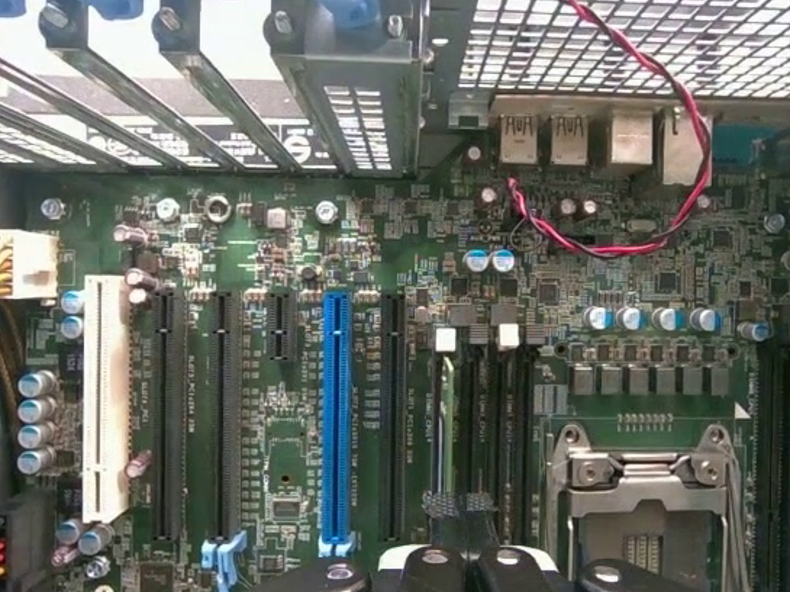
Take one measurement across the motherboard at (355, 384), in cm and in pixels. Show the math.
Real size: about 27.0 cm
Endpoints: (54, 398), (760, 367)
Size in pixels = sqrt((760 - 54)^2 + (398 - 367)^2) = 707 px
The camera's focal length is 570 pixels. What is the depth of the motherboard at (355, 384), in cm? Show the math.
Distance = focal length * real size / size in pixels = 570 * 27.0 / 707 = 21.8 cm
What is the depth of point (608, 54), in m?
0.152
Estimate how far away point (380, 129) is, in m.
0.153
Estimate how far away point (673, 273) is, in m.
0.220
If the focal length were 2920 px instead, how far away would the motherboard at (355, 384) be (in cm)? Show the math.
Distance = focal length * real size / size in pixels = 2920 * 27.0 / 707 = 111.5 cm
